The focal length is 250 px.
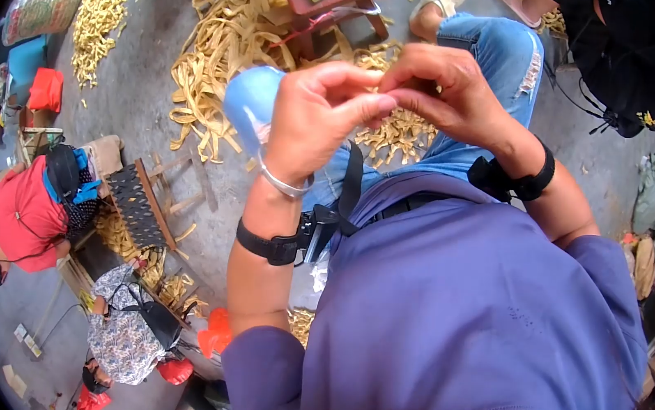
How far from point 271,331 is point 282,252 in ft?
0.290

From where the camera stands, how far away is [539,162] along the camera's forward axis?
0.586ft

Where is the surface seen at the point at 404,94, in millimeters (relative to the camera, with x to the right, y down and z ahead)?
(63, -90, 185)

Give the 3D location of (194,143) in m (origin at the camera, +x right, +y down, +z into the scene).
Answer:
(-0.528, -0.240, 0.880)

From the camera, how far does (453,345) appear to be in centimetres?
13.9

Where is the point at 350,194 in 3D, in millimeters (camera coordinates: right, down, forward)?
(34, -16, 380)

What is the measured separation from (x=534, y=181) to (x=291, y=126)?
0.779ft

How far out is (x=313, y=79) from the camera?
0.174 metres

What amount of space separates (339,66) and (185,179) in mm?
1012

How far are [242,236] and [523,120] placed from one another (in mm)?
422

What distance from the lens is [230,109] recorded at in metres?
0.323

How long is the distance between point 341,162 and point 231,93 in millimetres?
203

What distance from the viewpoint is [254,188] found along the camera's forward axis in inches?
8.52

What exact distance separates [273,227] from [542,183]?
27.5 cm

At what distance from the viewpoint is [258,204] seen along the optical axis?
0.714ft

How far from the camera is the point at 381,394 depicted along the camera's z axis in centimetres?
13.2

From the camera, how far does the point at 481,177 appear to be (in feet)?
0.831

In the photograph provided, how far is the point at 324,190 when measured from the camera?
387mm
